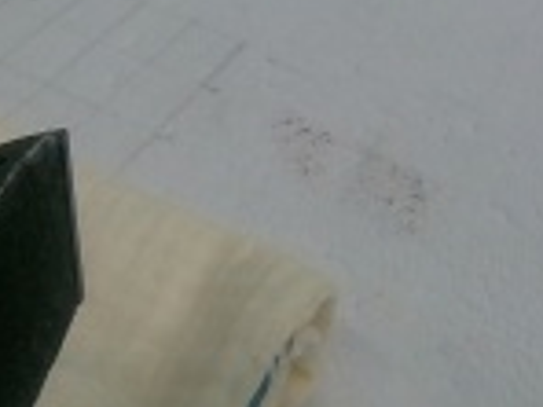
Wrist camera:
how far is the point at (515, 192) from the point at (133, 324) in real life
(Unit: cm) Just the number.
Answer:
10.8
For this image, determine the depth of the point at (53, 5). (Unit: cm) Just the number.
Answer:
25.9
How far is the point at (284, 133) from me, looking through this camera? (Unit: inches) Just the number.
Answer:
8.8
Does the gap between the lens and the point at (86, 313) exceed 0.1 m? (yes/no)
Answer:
yes
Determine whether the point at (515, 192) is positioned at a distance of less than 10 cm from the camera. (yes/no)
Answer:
no
